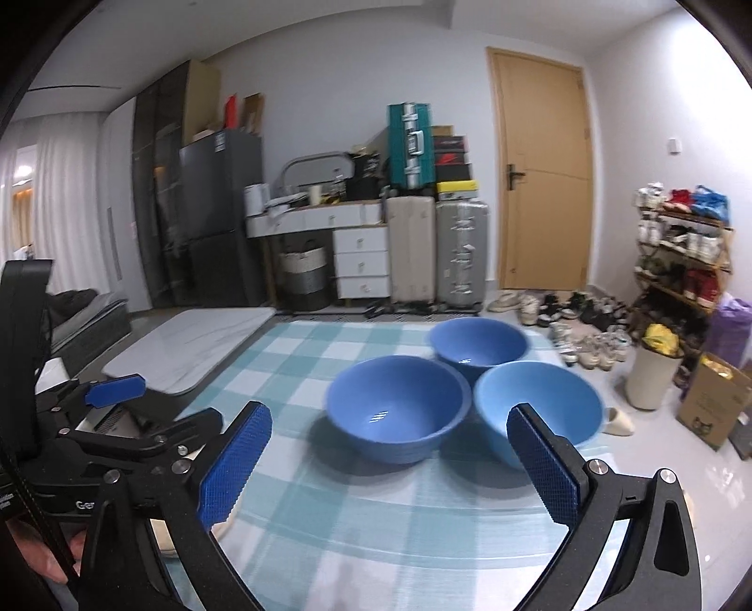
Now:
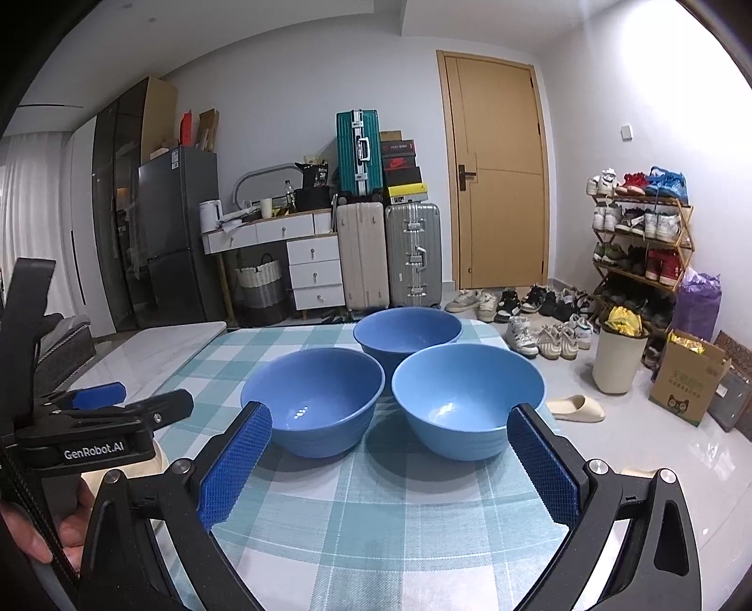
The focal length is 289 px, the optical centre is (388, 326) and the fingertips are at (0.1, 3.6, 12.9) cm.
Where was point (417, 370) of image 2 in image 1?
[494, 385]
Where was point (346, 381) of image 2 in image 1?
[426, 391]
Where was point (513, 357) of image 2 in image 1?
[575, 378]
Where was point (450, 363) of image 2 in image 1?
[521, 380]
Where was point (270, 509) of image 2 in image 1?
[351, 512]
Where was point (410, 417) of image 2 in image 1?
[488, 429]
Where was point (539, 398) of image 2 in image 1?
[598, 420]
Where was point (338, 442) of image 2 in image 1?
[424, 451]
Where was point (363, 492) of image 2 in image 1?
[439, 497]
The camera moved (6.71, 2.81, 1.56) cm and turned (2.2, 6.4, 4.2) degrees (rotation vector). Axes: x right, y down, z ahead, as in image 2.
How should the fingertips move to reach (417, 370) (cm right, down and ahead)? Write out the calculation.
In image 1: (494, 385)
Lens distortion: too large to triangulate
Depth ≈ 35.1 cm
Right of the camera = (x - centre x) × depth / focal length = (417 - 388) × 35.1 / 289 = 3.5 cm
Down from the camera = (y - centre y) × depth / focal length = (370 - 326) × 35.1 / 289 = 5.3 cm
Offset = (right, down, depth) - fingertips = (3.5, 5.3, 35.1) - (0.1, 3.6, 12.9) = (3.4, 1.7, 22.2) cm
Between the fingers? no
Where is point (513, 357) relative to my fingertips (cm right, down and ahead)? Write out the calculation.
In image 1: (575, 378)
Lens distortion: too large to triangulate
Depth ≈ 33.5 cm
Right of the camera ≈ 15.6 cm
Down from the camera ≈ 3.9 cm
Offset = (right, down, depth) - fingertips = (15.6, 3.9, 33.5) - (0.1, 3.6, 12.9) = (15.5, 0.3, 20.6) cm
Between the fingers? no
